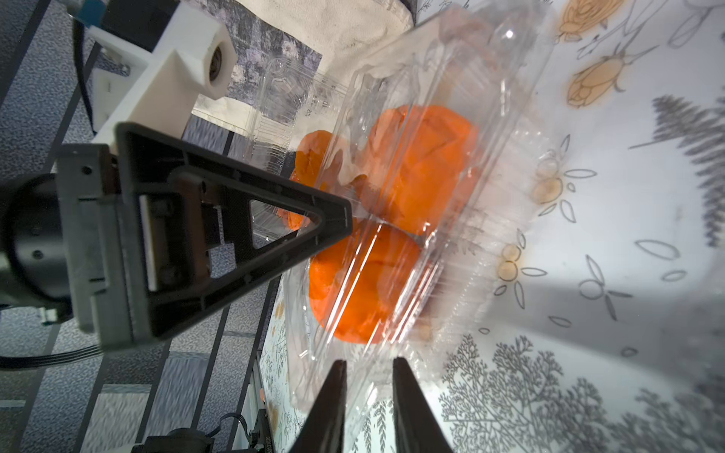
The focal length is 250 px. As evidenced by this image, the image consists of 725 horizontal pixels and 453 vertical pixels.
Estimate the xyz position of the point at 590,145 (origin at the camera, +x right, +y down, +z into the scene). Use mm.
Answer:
(91, -31, 102)

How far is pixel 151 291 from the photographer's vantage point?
0.077 metres

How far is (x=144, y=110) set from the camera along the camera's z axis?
0.114 metres

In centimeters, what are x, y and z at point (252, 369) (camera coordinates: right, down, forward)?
(-27.2, 31.6, 61.1)

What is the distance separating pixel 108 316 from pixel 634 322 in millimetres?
161

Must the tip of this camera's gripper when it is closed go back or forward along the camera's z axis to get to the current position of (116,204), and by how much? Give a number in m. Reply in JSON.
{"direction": "back", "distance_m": 0.019}

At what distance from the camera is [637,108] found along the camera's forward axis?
0.092 metres

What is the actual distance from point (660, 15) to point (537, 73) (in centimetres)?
4.3

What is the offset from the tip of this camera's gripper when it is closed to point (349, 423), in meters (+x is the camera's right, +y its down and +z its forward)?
(-0.013, 0.088, 0.099)

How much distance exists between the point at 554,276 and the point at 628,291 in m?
0.022

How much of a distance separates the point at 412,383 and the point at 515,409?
0.056 m

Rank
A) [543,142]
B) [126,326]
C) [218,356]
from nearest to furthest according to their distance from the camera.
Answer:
[126,326] → [543,142] → [218,356]

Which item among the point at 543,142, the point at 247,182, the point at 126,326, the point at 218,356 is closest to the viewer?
the point at 126,326

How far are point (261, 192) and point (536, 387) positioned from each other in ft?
0.416

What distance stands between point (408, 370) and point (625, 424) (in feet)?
0.212

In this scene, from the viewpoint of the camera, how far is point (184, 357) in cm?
54.6

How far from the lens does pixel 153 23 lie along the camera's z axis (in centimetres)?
12.0

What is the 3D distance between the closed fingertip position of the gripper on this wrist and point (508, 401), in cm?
6.1

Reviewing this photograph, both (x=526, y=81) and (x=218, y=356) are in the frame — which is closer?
(x=526, y=81)

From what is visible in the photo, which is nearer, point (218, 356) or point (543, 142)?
point (543, 142)

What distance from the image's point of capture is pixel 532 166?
0.121 m

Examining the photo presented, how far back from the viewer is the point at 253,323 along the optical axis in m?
0.613

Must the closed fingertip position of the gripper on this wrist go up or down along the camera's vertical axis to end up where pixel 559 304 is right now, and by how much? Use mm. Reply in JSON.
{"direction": "up", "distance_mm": 23}

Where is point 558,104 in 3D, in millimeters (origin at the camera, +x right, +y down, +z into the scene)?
(90, -54, 118)

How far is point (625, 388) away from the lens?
3.05 inches

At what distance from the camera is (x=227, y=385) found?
0.582 m

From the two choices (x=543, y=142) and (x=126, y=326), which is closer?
(x=126, y=326)
